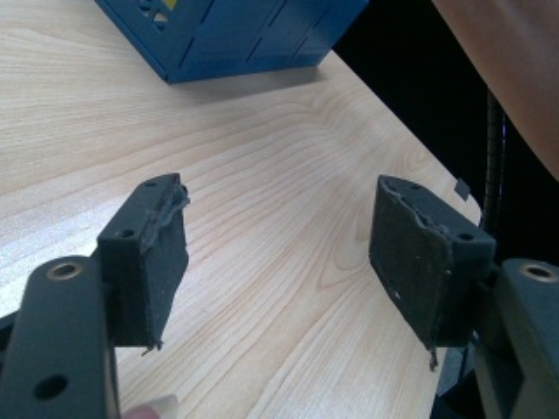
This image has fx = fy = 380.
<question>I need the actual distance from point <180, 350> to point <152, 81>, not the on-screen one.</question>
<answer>Around 18.7 cm.</answer>
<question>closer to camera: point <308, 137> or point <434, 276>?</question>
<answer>Point <434, 276>.</answer>
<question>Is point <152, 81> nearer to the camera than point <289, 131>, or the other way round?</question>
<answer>Point <152, 81>.</answer>
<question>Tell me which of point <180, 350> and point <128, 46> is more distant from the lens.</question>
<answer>Point <128, 46>.</answer>
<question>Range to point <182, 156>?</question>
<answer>Around 23.6 cm.</answer>
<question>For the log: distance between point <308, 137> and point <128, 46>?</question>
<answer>Around 16.5 cm.</answer>
